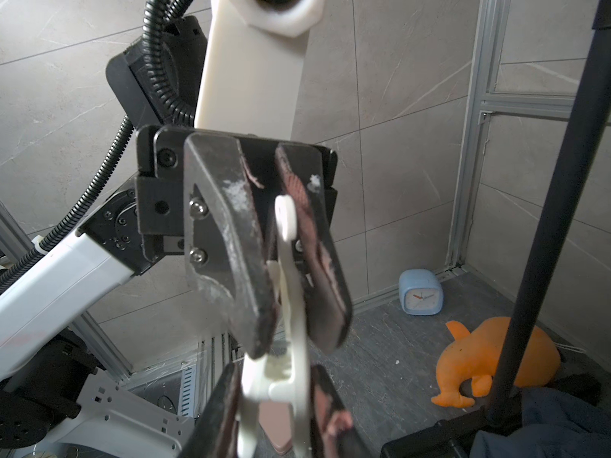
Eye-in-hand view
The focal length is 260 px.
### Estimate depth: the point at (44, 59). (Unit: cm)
It's about 36.1cm away.

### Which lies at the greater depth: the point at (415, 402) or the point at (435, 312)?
The point at (435, 312), it's more distant.

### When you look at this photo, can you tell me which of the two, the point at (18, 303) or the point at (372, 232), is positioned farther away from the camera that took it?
The point at (372, 232) is more distant.

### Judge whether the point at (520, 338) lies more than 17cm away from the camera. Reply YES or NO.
YES.

